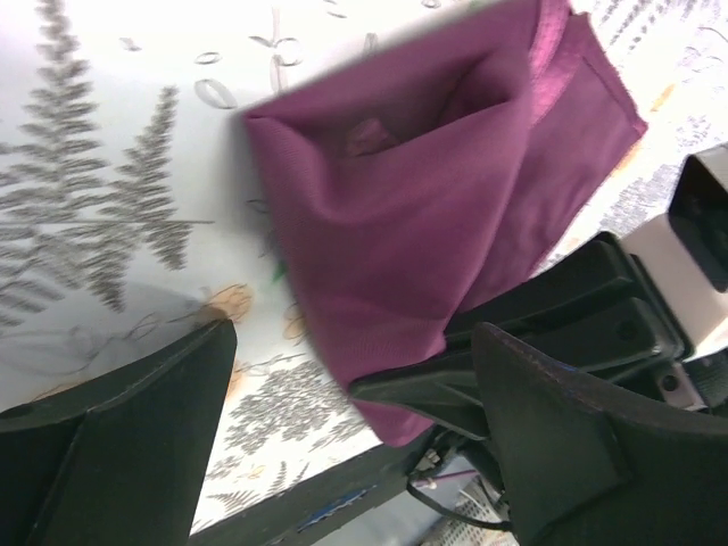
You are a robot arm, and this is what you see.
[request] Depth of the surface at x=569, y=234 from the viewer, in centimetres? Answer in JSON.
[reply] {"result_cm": 31.1}
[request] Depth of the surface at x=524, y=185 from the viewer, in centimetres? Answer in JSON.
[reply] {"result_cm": 22.6}
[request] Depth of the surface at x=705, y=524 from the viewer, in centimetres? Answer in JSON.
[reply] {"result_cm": 5.5}
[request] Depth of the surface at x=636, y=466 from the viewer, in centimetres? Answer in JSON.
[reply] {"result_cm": 6.3}
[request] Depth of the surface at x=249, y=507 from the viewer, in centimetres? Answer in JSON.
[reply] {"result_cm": 25.6}
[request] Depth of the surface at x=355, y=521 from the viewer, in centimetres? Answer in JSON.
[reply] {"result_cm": 43.3}
